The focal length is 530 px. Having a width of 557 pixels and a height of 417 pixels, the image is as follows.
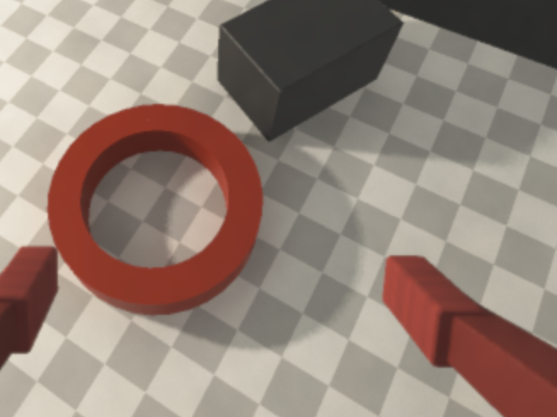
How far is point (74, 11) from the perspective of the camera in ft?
1.095

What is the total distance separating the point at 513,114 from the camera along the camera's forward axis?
0.341 m

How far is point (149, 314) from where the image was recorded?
0.869ft

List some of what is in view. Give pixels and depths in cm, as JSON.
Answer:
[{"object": "box", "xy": [304, 50], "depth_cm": 27.7}]

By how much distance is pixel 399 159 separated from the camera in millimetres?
320

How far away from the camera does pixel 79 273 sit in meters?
0.246

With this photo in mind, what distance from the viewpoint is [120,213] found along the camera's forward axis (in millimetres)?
285
